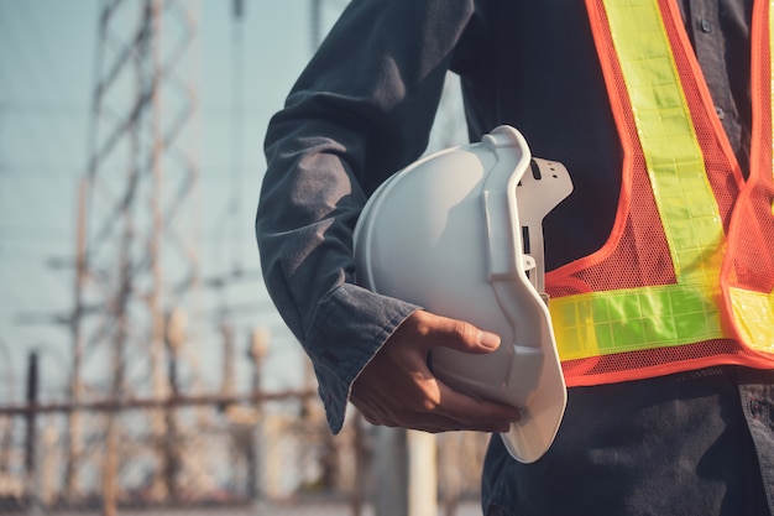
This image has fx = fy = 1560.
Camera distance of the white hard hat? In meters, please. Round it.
1.3 m or so.

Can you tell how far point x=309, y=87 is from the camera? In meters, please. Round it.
I'd estimate 1.5 m.

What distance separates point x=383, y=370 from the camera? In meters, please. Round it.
About 1.3 m from the camera.

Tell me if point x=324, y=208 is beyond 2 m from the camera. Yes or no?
No

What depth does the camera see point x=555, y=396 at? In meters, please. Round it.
Depth: 1.3 m.

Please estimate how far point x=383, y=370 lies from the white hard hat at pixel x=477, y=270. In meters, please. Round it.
I'd say 0.1 m.

